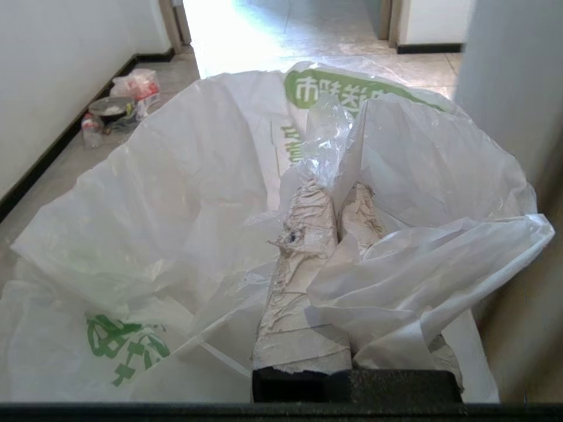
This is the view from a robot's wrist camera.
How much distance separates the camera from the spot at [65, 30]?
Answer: Looks like 5 feet.
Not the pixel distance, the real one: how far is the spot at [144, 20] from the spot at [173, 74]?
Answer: Best guess: 1 foot.
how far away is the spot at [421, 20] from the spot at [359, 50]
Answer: 1 foot
